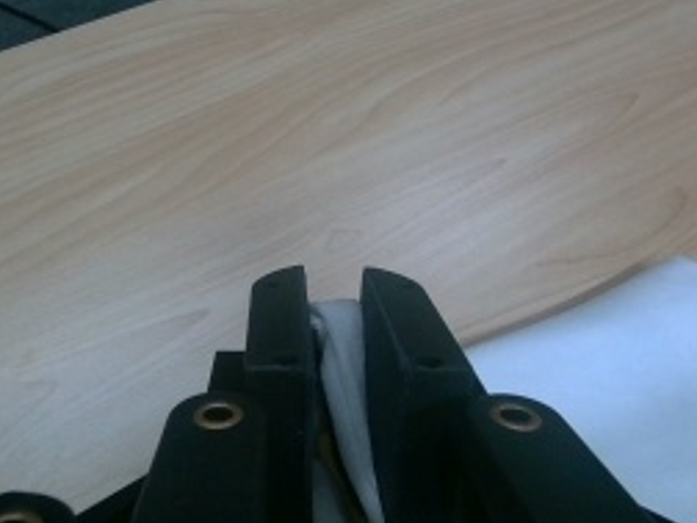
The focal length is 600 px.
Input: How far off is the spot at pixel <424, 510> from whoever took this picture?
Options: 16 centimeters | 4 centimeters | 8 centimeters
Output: 8 centimeters
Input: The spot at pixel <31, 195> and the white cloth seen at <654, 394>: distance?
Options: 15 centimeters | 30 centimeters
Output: 30 centimeters
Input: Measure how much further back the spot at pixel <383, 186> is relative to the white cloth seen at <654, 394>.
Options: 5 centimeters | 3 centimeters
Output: 5 centimeters
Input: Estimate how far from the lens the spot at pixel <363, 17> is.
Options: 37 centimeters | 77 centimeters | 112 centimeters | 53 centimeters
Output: 37 centimeters
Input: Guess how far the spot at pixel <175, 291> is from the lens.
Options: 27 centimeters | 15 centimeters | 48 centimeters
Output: 27 centimeters
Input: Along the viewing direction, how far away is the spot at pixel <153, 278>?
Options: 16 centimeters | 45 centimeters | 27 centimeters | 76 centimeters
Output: 27 centimeters
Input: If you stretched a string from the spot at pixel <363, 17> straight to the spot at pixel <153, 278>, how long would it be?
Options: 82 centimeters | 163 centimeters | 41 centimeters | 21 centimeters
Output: 21 centimeters
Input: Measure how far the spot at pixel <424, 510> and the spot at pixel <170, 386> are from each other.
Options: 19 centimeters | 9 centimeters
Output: 19 centimeters
